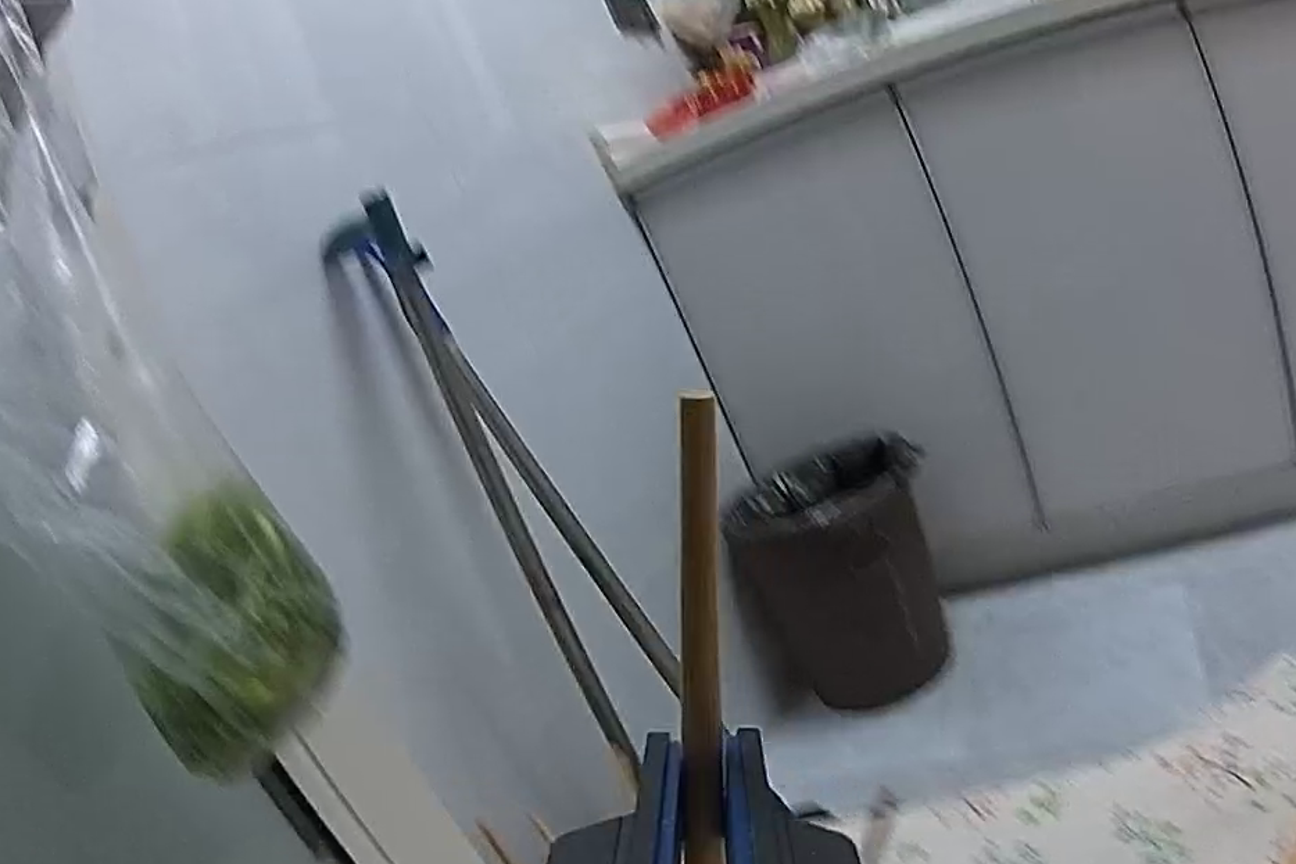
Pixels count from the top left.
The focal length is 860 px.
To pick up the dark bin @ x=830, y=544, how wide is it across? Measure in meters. Somewhere near 0.226 m.
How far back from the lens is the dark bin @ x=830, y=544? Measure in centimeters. About 100.4 cm.
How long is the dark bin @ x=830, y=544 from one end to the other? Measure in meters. It comes to about 0.359 m.
